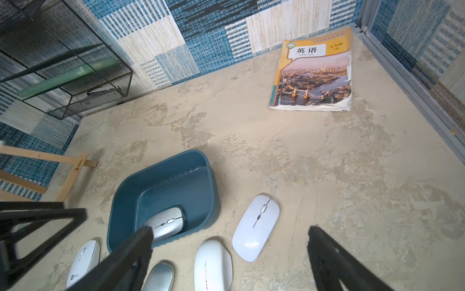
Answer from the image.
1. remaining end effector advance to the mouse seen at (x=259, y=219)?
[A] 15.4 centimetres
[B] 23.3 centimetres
A
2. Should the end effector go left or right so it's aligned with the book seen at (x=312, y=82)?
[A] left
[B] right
B
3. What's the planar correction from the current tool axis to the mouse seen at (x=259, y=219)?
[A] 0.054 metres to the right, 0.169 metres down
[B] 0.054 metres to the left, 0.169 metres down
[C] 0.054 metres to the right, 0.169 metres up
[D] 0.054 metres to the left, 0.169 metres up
A
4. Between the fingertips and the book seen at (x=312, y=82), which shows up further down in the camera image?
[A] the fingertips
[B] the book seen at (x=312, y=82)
A
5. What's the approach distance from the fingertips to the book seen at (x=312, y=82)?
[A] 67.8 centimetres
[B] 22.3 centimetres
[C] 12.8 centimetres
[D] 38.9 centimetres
D
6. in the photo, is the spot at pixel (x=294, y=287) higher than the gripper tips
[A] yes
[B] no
B
